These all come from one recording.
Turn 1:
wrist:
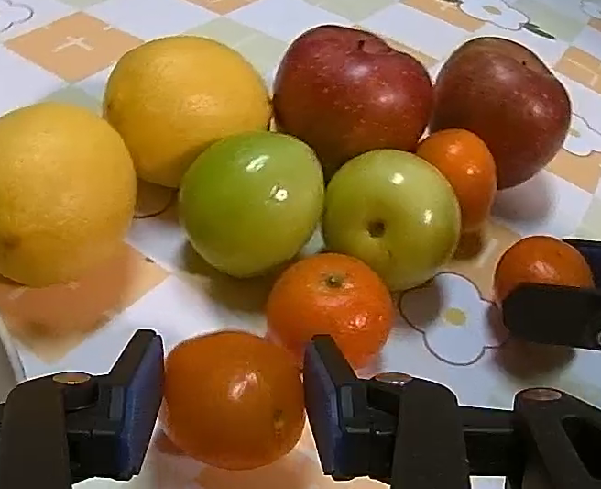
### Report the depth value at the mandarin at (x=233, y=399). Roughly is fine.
approximately 14 cm

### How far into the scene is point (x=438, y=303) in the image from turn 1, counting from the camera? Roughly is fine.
approximately 25 cm

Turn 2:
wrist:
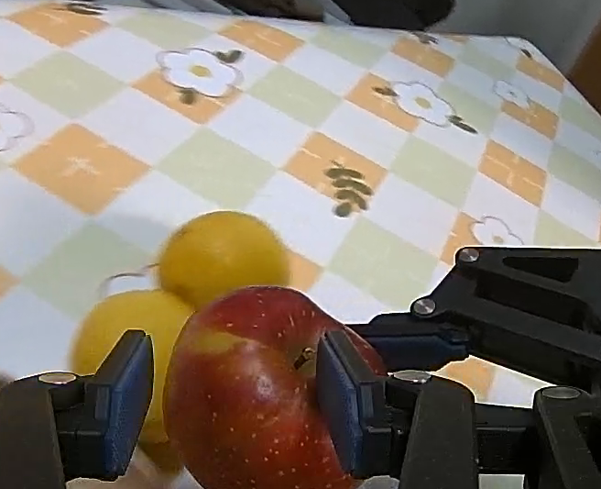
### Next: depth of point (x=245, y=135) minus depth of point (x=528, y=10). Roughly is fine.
approximately -101 cm

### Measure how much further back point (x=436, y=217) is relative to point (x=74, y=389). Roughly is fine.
approximately 32 cm

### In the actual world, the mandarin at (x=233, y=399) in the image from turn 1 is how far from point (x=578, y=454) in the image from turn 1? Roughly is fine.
approximately 8 cm

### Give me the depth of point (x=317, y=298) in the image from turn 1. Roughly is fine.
approximately 20 cm

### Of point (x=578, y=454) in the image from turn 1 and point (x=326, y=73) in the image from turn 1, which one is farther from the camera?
point (x=326, y=73) in the image from turn 1

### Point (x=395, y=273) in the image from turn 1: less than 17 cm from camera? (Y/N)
N

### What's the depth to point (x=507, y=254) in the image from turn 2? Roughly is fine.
approximately 23 cm

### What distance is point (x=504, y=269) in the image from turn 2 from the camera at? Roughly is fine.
approximately 22 cm

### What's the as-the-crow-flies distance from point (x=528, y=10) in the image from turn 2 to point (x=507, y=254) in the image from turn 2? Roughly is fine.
approximately 138 cm

